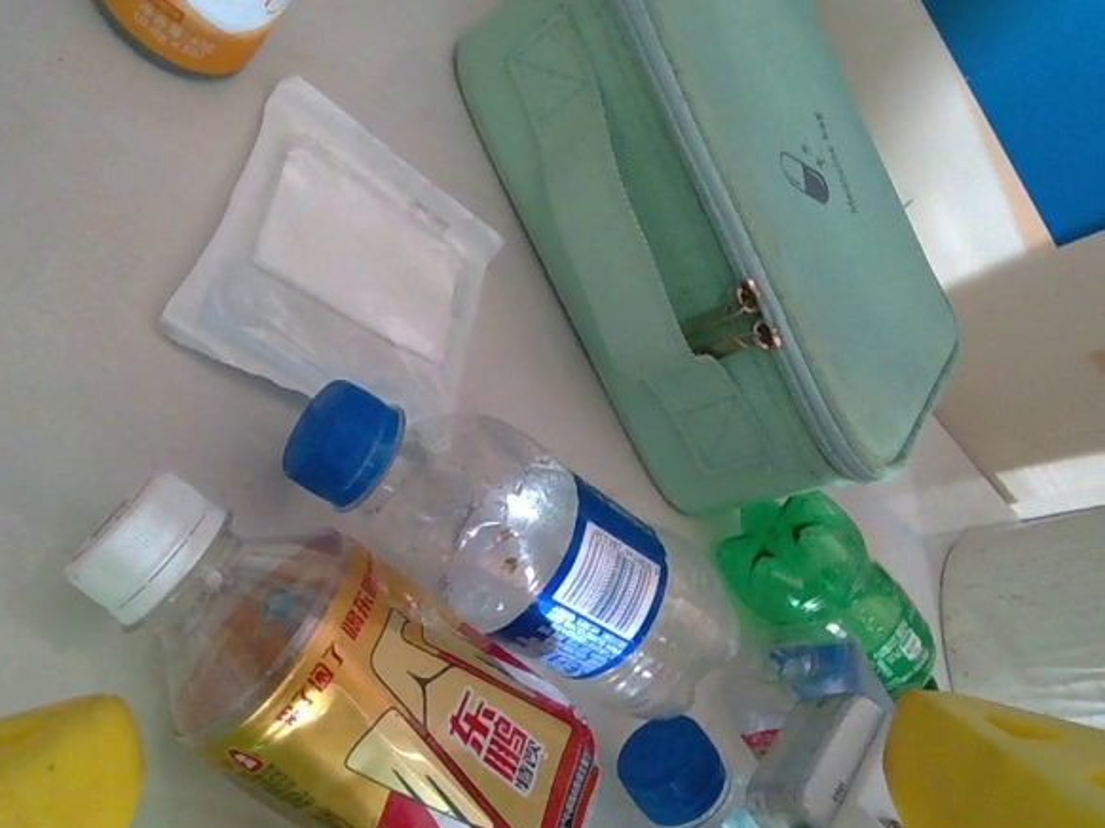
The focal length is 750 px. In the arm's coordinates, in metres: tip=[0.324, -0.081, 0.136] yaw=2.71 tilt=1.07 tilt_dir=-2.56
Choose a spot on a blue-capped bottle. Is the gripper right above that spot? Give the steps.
Blue-capped bottle: at (604, 599)
Spot straight below the gripper: (237, 746)
Offset right in the picture ≈ 0.098 m
Offset up in the picture ≈ 0.040 m
Picture right, in the arm's axes = (cos(yaw), sin(yaw)) = (cos(2.71), sin(2.71)) = (-0.908, 0.418)
Picture up, in the arm's axes = (-sin(yaw), cos(yaw)) = (-0.418, -0.908)
Move = offset right × picture right + offset up × picture up = 0.098 × (-0.908, 0.418) + 0.040 × (-0.418, -0.908) = (-0.106, 0.005) m
New position = tip + move = (0.324, -0.081) + (-0.106, 0.005) = (0.218, -0.076) m
Length of the move = √((-0.106)² + 0.005²) = 0.106 m
Lined up (within 0.02 m)? 0.106 ≥ 0.02, so no
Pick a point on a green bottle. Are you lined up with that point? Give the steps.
Green bottle: at (798, 568)
Spot straight below the gripper: (237, 746)
Offset right in the picture ≈ 0.243 m
Offset up in the picture ≈ 0.073 m
Picture right, in the arm's axes = (cos(yaw), sin(yaw)) = (cos(2.71), sin(2.71)) = (-0.908, 0.418)
Picture up, in the arm's axes = (-sin(yaw), cos(yaw)) = (-0.418, -0.908)
Move = offset right × picture right + offset up × picture up = 0.243 × (-0.908, 0.418) + 0.073 × (-0.418, -0.908) = (-0.251, 0.035) m
New position = tip + move = (0.324, -0.081) + (-0.251, 0.035) = (0.073, -0.046) m
Length of the move = √((-0.251)² + 0.035²) = 0.253 m
Lined up (within 0.02 m)? 0.253 ≥ 0.02, so no
